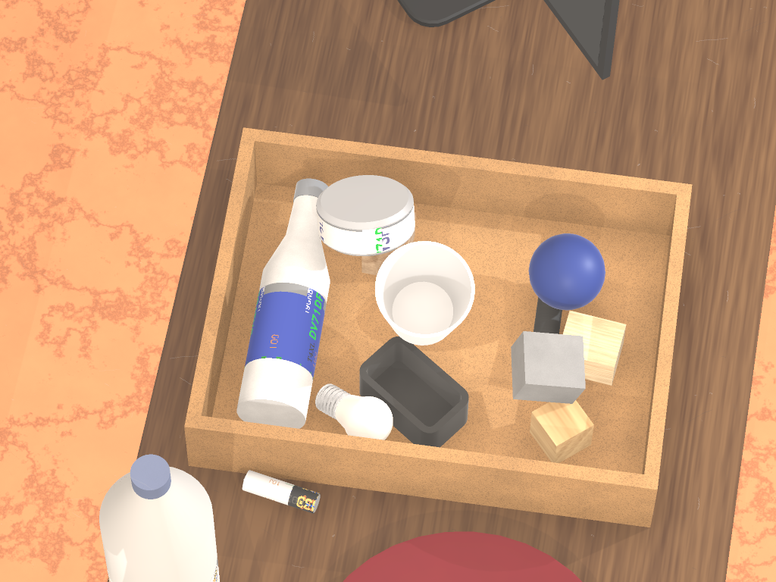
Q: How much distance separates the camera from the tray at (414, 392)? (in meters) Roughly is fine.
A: 2.7m
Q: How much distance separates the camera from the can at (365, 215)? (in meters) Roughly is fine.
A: 2.7m
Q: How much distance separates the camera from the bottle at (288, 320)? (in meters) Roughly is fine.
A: 2.7m
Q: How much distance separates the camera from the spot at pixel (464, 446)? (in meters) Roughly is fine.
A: 2.7m
